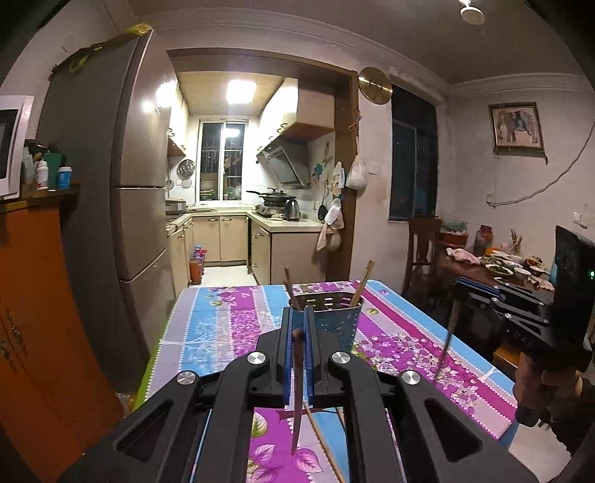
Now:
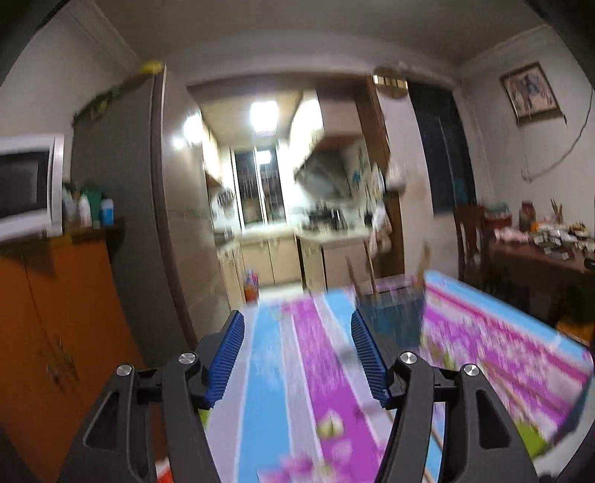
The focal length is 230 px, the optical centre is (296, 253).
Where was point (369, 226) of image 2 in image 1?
[322, 218]
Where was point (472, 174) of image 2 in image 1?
[436, 187]
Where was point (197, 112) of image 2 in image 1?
[173, 79]
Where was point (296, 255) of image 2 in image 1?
[246, 236]
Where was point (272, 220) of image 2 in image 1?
[227, 197]
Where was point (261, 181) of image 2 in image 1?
[224, 156]
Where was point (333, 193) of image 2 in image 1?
[292, 180]
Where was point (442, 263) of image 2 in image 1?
[390, 266]
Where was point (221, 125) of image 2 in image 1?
[196, 93]
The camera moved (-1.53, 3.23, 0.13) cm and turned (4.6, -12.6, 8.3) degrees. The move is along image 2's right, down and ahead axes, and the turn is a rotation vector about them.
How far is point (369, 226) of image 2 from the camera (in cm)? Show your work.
In image 1: (322, 218)
Lens distortion: small
Corrected for the turn = (322, 218) rotated by (-4.6, 12.6, -8.3) degrees = (370, 228)
Disparity in y = 228 - 226 = 2 px, too small to triangulate
Depth by eye ≈ 205.5 cm
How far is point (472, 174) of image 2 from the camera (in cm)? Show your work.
In image 1: (436, 187)
Lens distortion: too large to triangulate
Depth by eye ≈ 183.3 cm
